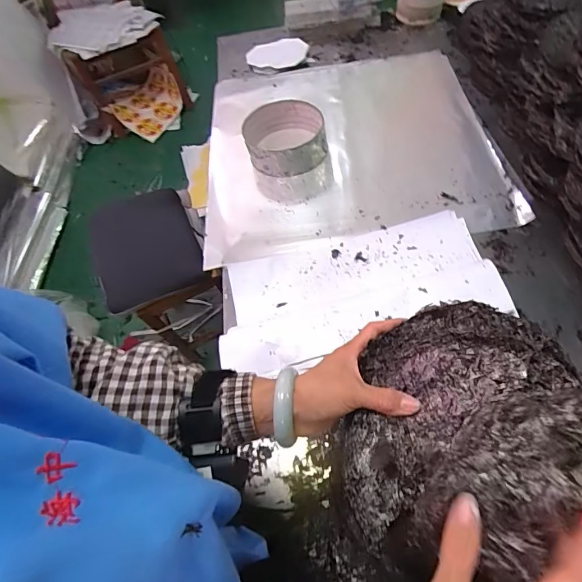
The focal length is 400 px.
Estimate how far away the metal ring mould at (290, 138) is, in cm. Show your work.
Endpoints: (242, 135), (326, 135)
Real span: about 22.0 cm
Span in the image = 326 - 242 = 84 px
Distance from the camera = focal length * real span / span in the image = 400 * 22.0 / 84 = 104.8 cm
